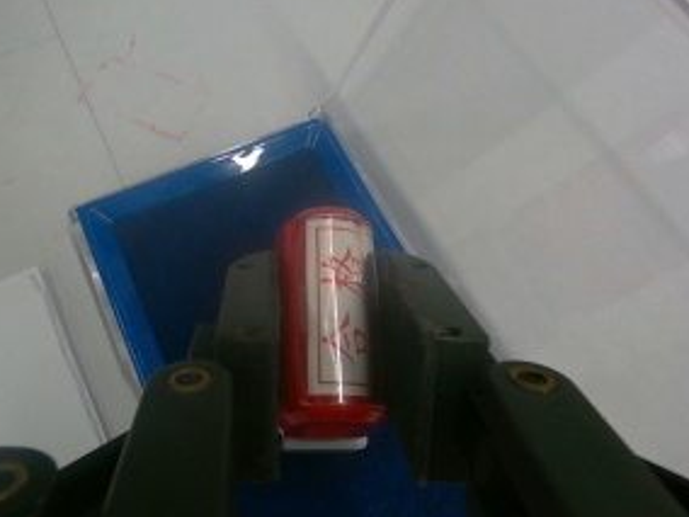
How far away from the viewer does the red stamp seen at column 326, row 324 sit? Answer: Somewhere near 0.088 metres.
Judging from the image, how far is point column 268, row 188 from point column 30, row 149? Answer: Looks like 0.086 metres.
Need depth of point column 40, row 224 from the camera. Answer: Point column 40, row 224 sits about 0.160 metres away.
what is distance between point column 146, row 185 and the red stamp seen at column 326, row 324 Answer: Estimated: 0.092 metres.
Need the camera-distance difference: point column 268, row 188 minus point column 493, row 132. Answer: Depth difference is -0.039 metres.
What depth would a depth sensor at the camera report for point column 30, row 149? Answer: I'd say 0.170 metres.
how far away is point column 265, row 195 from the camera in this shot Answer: Looks like 0.159 metres.
